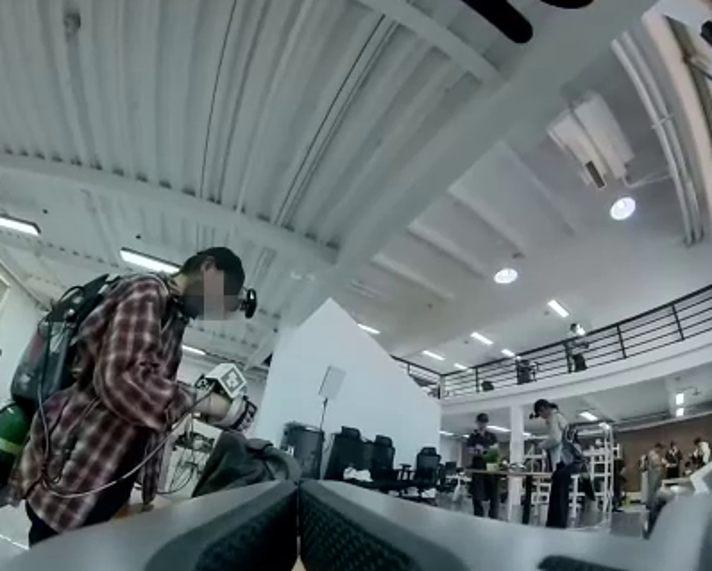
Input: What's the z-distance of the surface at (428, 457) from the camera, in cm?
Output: 435.6 centimeters
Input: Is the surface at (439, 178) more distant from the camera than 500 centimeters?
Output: No
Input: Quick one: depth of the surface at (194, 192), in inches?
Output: 91.3 inches
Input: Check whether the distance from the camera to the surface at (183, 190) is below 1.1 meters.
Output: No
